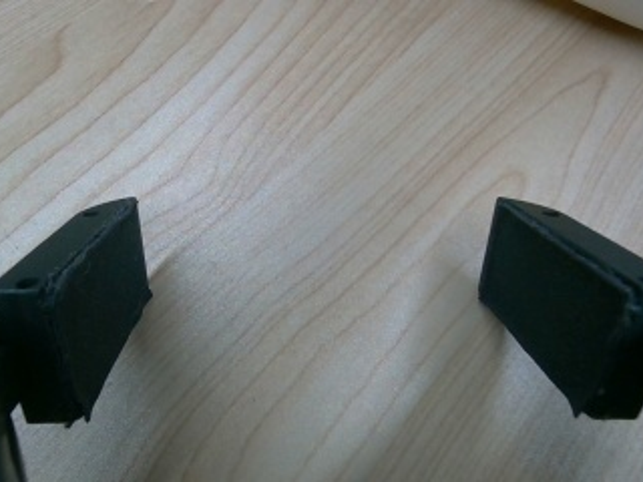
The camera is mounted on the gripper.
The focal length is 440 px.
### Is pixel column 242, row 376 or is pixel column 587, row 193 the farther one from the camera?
I'd go with pixel column 587, row 193.

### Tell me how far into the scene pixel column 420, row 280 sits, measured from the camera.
Pixel column 420, row 280 sits about 128 millimetres away.

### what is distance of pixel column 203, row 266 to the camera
122 millimetres, roughly.

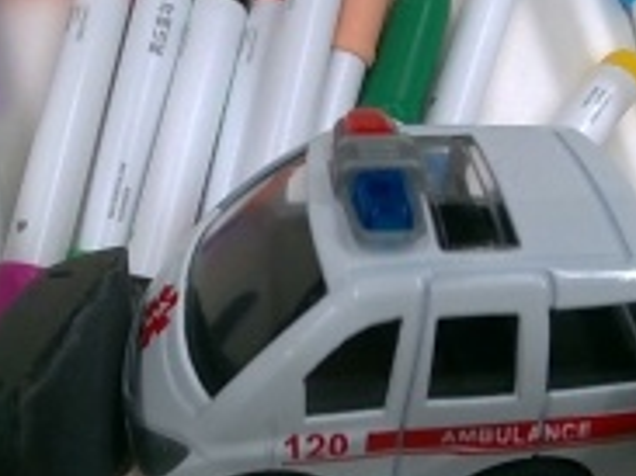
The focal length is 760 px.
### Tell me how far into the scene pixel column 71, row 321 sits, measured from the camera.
Pixel column 71, row 321 sits about 79 millimetres away.

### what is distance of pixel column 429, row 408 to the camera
81 millimetres, roughly.

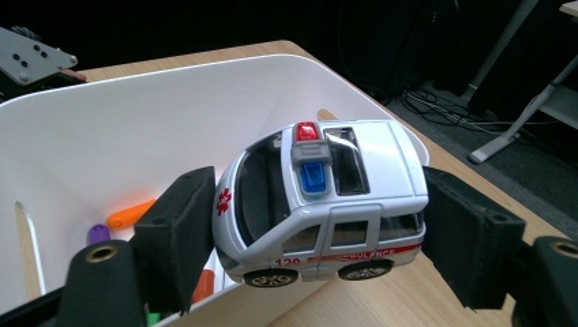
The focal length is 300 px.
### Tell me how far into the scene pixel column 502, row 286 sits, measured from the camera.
Pixel column 502, row 286 sits about 69 millimetres away.

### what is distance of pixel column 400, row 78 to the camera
1717 millimetres, roughly.

